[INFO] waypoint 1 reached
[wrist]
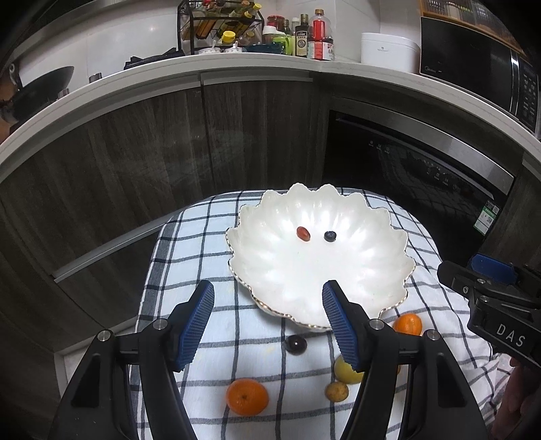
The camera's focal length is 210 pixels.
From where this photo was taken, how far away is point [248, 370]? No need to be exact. From where the picture was taken, point [248, 370] is about 8 inches away.
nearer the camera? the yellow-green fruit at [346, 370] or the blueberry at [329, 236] In the comparison between the yellow-green fruit at [346, 370] and the blueberry at [329, 236], the closer to the camera is the yellow-green fruit.
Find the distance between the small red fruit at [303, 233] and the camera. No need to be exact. The small red fruit at [303, 233] is at a depth of 14 inches.
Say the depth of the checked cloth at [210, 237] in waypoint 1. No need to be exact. The checked cloth at [210, 237] in waypoint 1 is at a depth of 15 inches.
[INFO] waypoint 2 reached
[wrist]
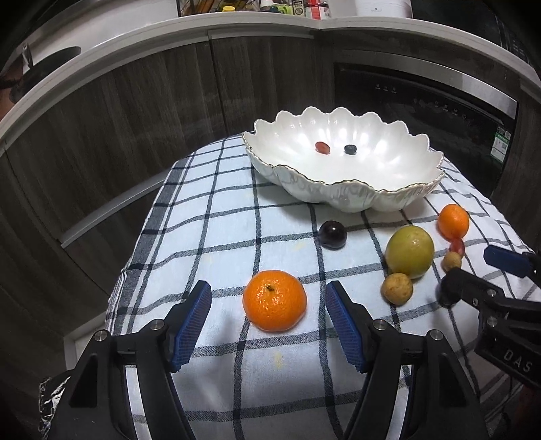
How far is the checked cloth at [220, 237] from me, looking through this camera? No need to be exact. The estimated depth of the checked cloth at [220, 237] from the camera is 9 inches.
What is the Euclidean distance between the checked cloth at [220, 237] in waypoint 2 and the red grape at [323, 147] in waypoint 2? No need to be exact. The checked cloth at [220, 237] in waypoint 2 and the red grape at [323, 147] in waypoint 2 are 9 inches apart.
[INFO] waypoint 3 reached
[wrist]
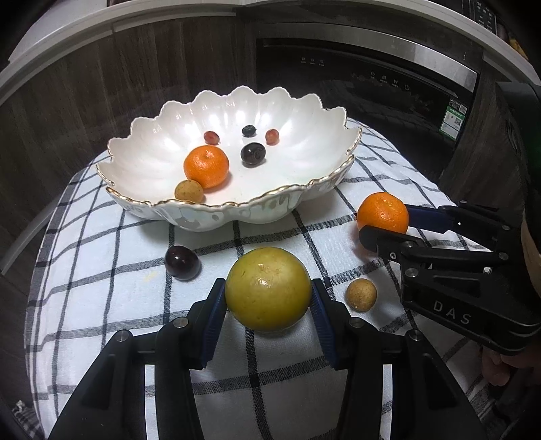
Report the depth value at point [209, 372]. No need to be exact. Point [209, 372] appears at a camera distance of 4 inches.
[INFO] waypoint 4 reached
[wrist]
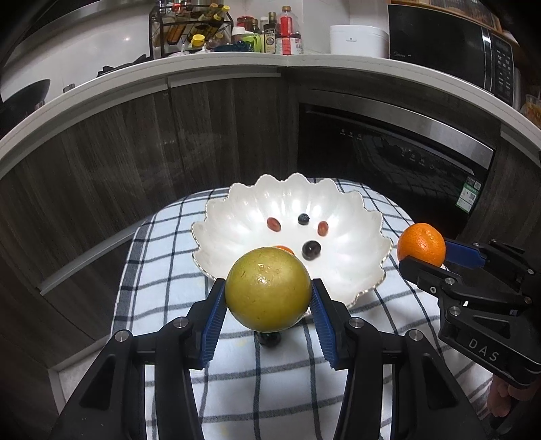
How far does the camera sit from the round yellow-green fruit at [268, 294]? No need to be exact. Measured from the camera, the round yellow-green fruit at [268, 294] is 4 inches away.
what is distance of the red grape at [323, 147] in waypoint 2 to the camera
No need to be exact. The camera sees the red grape at [323, 147] in waypoint 2 at a depth of 13 inches.
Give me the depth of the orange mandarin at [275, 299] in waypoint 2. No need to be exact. The orange mandarin at [275, 299] in waypoint 2 appears at a camera distance of 5 inches.
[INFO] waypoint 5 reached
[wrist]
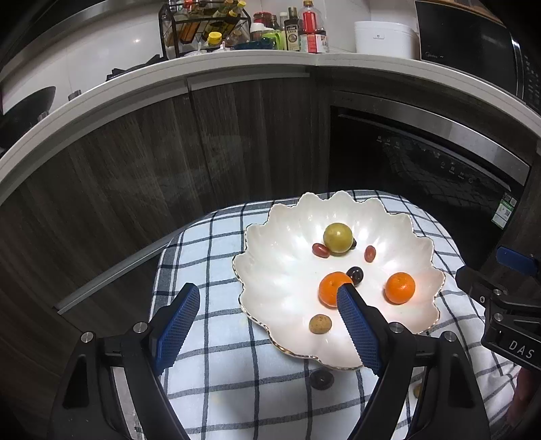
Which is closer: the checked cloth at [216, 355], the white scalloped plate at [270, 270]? Checking the checked cloth at [216, 355] against the white scalloped plate at [270, 270], the one with less depth is the checked cloth.
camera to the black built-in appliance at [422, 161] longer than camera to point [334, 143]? No.
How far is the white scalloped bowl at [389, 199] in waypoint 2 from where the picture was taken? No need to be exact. From the lens, the white scalloped bowl at [389, 199] in waypoint 2 is about 7 inches away.
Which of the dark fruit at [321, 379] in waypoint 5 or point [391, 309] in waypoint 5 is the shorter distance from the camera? Checking the dark fruit at [321, 379] in waypoint 5 against point [391, 309] in waypoint 5, the one with less depth is the dark fruit at [321, 379] in waypoint 5.
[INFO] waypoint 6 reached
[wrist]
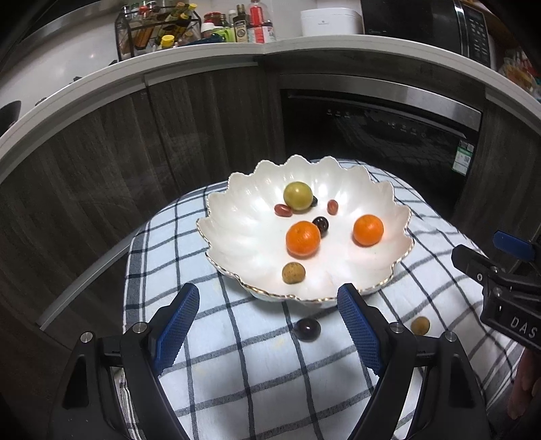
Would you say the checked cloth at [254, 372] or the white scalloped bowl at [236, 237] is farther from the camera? When the checked cloth at [254, 372] and the white scalloped bowl at [236, 237] are compared by camera distance, the farther is the white scalloped bowl.
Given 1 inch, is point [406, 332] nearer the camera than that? No.
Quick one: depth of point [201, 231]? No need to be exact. In camera coordinates, point [201, 231] has a depth of 10 inches.
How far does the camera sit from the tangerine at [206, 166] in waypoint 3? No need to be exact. The tangerine at [206, 166] in waypoint 3 sits 7 inches from the camera.
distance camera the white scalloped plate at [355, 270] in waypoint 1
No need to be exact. From where the picture was taken, the white scalloped plate at [355, 270] in waypoint 1 is about 12 inches away.
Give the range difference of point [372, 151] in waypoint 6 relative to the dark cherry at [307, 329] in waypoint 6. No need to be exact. Point [372, 151] in waypoint 6 is more remote from the camera than the dark cherry at [307, 329] in waypoint 6 by 12 inches.
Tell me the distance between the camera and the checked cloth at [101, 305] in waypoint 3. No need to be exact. The estimated depth of the checked cloth at [101, 305] in waypoint 3 from the camera is 5 inches.
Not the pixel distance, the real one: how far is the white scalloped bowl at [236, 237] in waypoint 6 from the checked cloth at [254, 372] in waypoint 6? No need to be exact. The Euclidean distance from the white scalloped bowl at [236, 237] in waypoint 6 to the checked cloth at [254, 372] in waypoint 6 measures 7 inches.
